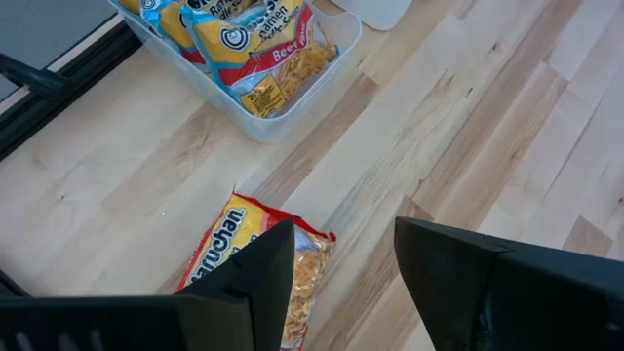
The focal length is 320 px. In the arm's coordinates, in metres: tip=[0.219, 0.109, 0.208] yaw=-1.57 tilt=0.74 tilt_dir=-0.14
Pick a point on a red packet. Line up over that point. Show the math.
Red packet: at (305, 265)
Spot straight below the gripper: (300, 277)
Offset right in the picture ≈ 0.004 m
Offset up in the picture ≈ 0.010 m
Picture right, in the arm's axes = (cos(yaw), sin(yaw)) = (cos(-1.57), sin(-1.57)) = (0.001, -1.000)
Picture up, in the arm's axes = (-sin(yaw), cos(yaw)) = (1.000, 0.001)
Move = offset right · picture right + offset up · picture up = 0.004 · (0.001, -1.000) + 0.010 · (1.000, 0.001) = (0.010, -0.004) m
Target = tip + move = (0.219, 0.109) + (0.010, -0.004) = (0.229, 0.105) m
Distance to move = √(0.010² + (-0.004)²) = 0.011 m
Lined up to begin with (within 0.02 m)? 0.011 < 0.02, so yes
